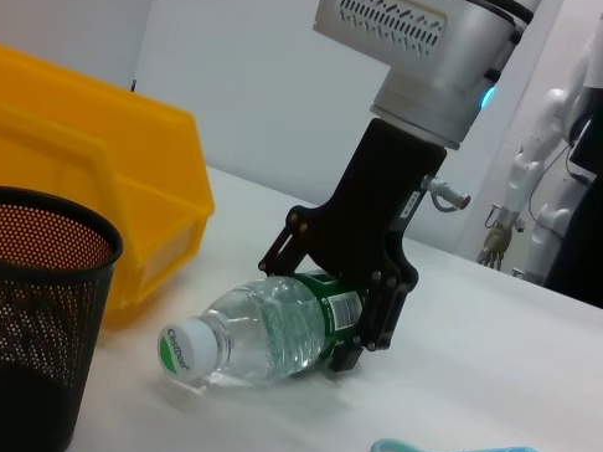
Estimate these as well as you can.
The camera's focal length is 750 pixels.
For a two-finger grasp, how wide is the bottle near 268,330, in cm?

6.1

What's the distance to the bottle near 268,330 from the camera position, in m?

0.435

